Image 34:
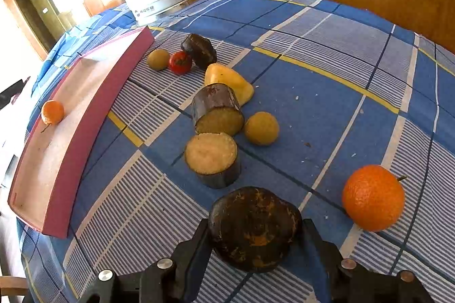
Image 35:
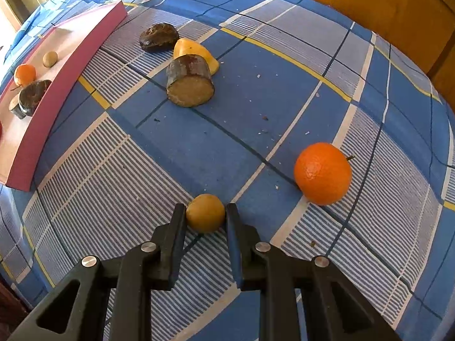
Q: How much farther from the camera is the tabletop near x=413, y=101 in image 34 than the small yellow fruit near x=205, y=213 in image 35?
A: 4.8 centimetres.
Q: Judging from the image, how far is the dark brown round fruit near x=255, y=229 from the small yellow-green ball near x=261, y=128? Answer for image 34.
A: 6.8 centimetres.
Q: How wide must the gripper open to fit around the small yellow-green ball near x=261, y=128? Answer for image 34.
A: 2.4 centimetres.
